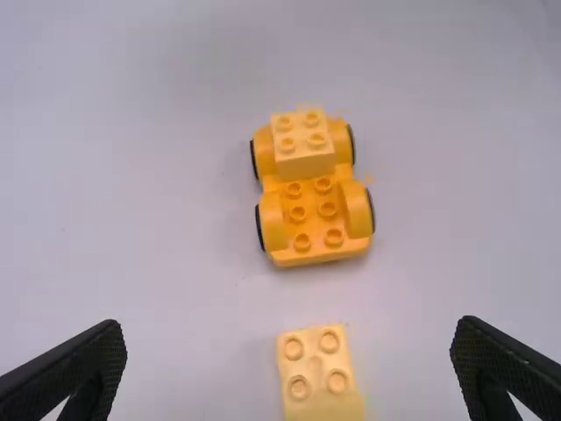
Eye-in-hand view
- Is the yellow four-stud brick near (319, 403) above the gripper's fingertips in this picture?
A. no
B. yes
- A
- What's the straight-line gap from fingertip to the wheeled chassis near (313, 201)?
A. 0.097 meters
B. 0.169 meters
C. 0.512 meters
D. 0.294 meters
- A
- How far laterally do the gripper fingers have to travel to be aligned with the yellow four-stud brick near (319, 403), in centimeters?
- right 1.2 centimeters
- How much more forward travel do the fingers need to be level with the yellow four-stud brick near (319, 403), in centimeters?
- 2.0 centimeters
